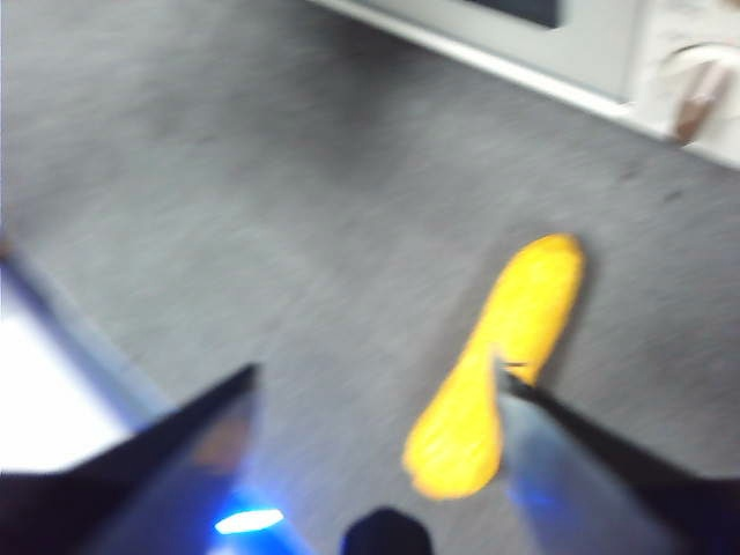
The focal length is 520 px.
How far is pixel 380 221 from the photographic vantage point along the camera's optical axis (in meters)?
0.312

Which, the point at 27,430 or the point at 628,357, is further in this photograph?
the point at 27,430

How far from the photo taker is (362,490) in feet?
0.895

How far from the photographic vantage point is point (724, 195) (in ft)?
0.850

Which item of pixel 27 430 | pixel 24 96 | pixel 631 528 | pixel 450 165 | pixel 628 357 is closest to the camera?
pixel 631 528

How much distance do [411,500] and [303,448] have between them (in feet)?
0.214

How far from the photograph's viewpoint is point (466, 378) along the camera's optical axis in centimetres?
25.1

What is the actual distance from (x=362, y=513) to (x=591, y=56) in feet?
0.799

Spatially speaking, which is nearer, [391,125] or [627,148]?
[627,148]

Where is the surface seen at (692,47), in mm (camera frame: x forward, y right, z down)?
(184, 110, -80)

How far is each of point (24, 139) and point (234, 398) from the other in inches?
16.97

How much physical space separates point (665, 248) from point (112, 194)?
1.184 feet

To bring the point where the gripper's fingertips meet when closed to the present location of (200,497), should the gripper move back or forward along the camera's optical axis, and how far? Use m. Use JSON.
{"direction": "back", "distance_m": 0.032}

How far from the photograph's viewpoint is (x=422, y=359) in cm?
28.3

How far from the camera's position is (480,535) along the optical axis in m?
0.251

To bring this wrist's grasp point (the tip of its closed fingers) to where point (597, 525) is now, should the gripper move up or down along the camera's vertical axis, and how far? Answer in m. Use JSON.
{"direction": "down", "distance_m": 0.017}

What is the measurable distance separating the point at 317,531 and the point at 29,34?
0.494 meters

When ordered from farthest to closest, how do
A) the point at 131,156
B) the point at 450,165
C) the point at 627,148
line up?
the point at 131,156, the point at 450,165, the point at 627,148

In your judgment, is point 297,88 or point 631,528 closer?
point 631,528

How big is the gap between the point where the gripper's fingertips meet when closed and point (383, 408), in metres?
0.155

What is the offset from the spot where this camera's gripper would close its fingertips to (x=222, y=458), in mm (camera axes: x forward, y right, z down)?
(-22, -33, 13)

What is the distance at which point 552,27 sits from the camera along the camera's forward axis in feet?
0.740

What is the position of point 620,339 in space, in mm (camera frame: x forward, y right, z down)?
(257, 118, 31)

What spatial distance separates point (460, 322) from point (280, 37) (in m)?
0.246

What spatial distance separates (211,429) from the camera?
104 mm

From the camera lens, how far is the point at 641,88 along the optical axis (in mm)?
221

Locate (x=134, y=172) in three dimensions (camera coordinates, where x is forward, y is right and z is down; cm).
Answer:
(38.2, -17.8, -7.5)
